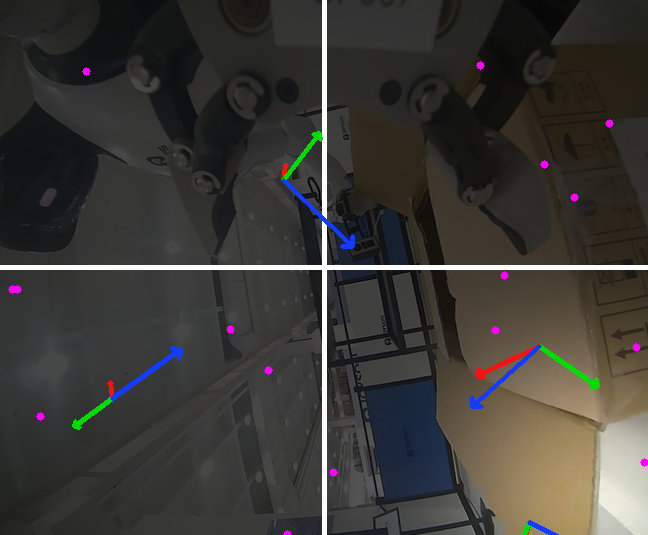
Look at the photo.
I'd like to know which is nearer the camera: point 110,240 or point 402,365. point 402,365
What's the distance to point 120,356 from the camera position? 3.47 m
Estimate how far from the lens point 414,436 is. 2.93 m
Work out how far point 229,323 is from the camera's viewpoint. 5.14 m
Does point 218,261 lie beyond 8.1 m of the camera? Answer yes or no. no
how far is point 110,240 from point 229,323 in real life 2.55 m
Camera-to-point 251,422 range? 4.69 m
